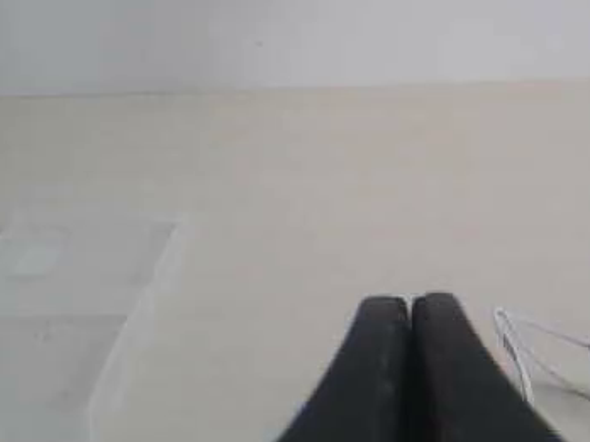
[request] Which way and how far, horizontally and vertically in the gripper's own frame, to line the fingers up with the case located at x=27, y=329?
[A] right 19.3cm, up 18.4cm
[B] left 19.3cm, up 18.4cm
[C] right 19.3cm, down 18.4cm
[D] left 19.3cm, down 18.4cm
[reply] D
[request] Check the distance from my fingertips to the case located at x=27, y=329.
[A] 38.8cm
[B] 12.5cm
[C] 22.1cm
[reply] A
